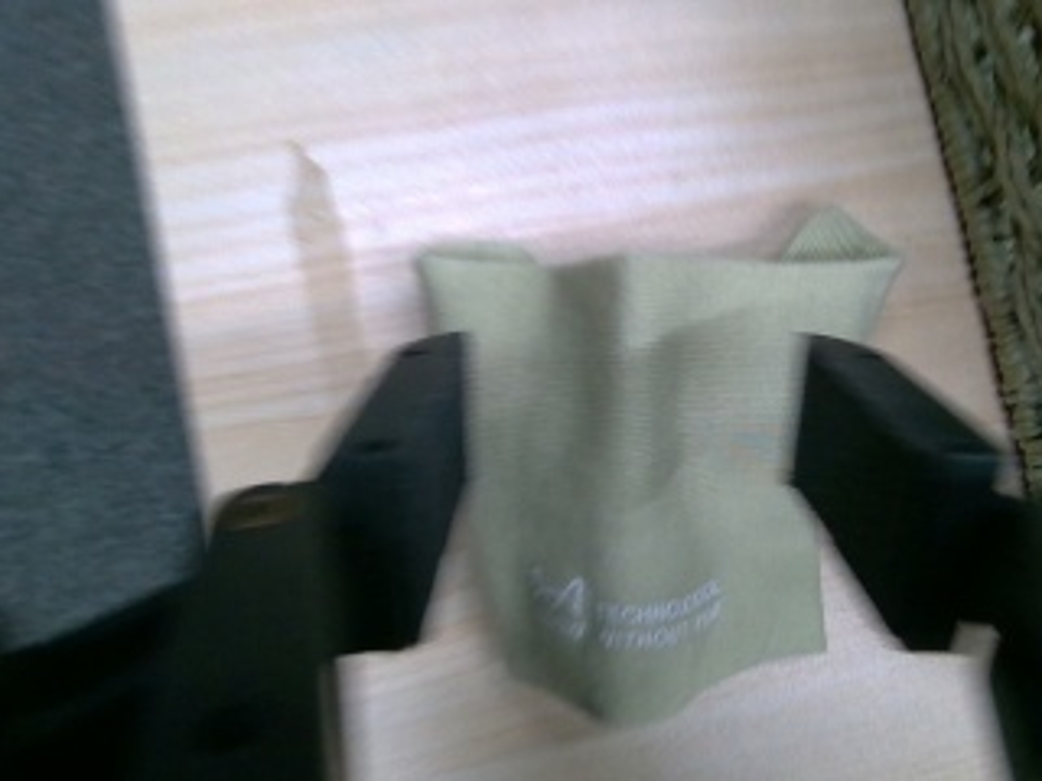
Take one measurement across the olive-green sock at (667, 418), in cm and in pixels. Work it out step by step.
Physical size ~ 9.2 cm
Edges: (657, 255), (685, 700)
Size in the image = sqrt((685 - 657)**2 + (700 - 255)**2) = 446 px
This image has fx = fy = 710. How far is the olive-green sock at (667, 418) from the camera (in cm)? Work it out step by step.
Distance from the camera = focal length * physical size / size in the image = 710 * 9.2 / 446 = 14.6 cm
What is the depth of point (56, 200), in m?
0.735
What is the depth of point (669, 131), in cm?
15.6
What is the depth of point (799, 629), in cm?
15.1
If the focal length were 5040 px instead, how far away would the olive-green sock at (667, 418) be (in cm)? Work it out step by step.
Distance from the camera = focal length * physical size / size in the image = 5040 * 9.2 / 446 = 104.0 cm
